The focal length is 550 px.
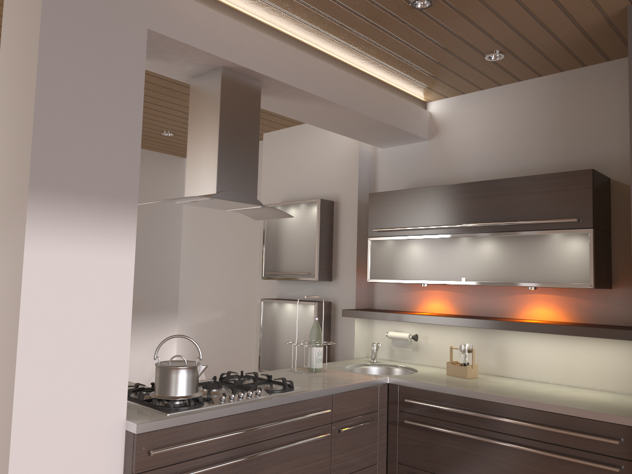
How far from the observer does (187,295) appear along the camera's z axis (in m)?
5.55

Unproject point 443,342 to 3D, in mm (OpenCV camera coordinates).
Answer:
(830, 686, 3566)

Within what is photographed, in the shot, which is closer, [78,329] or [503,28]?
[78,329]

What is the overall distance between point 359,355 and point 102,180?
2.42 m

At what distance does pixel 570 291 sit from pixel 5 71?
2936mm

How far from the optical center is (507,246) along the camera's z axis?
3008 millimetres

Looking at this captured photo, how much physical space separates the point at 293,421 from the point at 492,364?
142 cm

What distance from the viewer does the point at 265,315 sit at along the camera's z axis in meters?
4.29

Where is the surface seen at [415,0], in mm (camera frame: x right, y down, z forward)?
(440, -1041, 2414)

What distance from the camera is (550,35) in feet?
8.96

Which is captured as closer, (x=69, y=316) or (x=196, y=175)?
(x=69, y=316)

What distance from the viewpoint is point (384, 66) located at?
3177 millimetres

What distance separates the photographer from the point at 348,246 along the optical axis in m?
3.98

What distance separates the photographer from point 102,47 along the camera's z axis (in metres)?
2.04

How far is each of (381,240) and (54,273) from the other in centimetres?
216

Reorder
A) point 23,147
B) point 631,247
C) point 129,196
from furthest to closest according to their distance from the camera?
point 631,247
point 129,196
point 23,147

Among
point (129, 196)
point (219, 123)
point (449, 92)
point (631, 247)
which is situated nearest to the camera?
point (129, 196)

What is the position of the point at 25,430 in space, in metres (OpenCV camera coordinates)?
(-0.95, 0.64, 1.80)

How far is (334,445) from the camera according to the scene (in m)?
2.80

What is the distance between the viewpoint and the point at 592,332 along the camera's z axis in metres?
2.69

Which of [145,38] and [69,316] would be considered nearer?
[69,316]

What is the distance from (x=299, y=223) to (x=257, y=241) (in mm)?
884

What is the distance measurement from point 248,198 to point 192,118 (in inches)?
19.2
